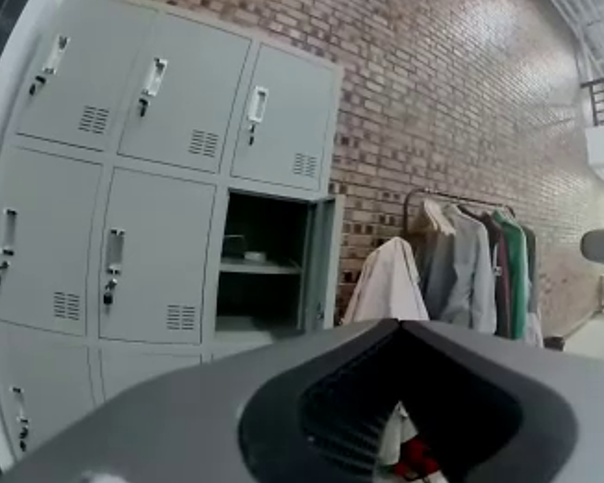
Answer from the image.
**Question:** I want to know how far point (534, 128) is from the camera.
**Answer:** 170.8 cm

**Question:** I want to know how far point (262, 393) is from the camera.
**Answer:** 7.0 cm

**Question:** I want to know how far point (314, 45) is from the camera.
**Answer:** 111.3 cm

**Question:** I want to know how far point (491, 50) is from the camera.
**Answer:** 147.6 cm

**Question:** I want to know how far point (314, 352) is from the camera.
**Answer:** 8.9 cm

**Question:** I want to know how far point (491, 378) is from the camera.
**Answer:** 5.9 cm

